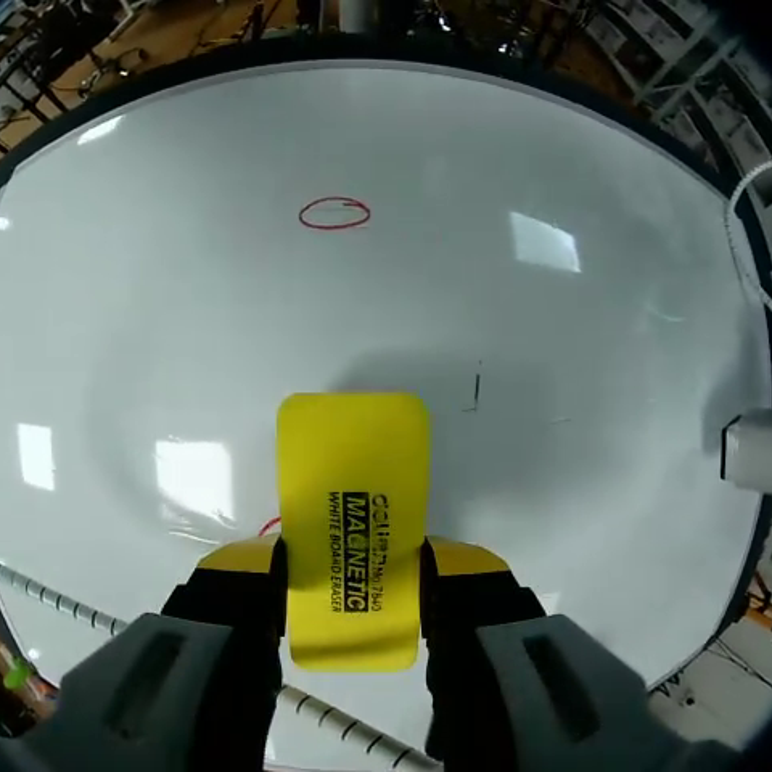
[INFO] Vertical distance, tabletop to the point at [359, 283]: 0.0 centimeters.
